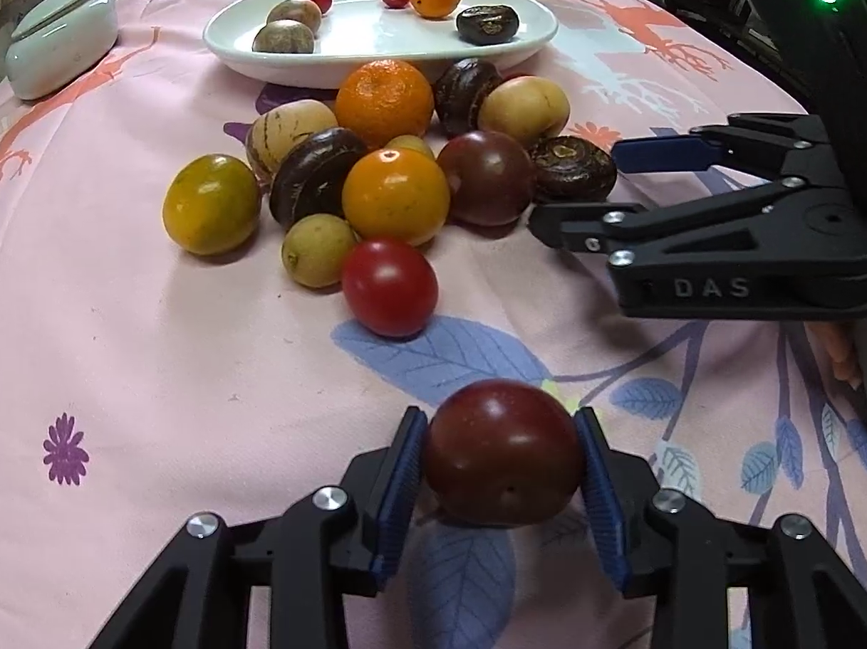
Does a 17 millimetres opening suffice to grasp the round brown fruit at (503, 456) across its width? Write 1 for yes and 0 for no.

0

The white plate at (360, 32) is how far from the round brown fruit at (503, 456)? Say it as you would aloud.

three hundred eighteen millimetres

Compare the depth of the tan round fruit at (317, 244) and the round brown fruit at (503, 456). Which is farther?

the tan round fruit

